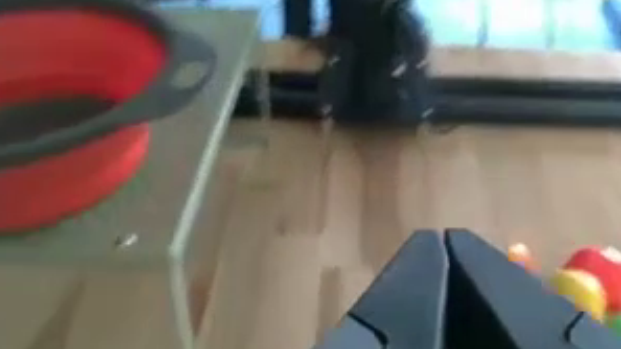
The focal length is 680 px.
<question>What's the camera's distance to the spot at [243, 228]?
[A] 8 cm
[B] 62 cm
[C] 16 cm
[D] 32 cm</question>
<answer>[B] 62 cm</answer>
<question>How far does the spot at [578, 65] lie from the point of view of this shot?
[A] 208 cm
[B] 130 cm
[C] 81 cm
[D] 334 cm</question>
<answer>[C] 81 cm</answer>
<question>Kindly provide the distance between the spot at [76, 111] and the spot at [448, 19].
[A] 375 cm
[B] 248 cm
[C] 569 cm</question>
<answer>[B] 248 cm</answer>
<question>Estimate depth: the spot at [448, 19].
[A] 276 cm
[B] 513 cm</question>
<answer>[A] 276 cm</answer>
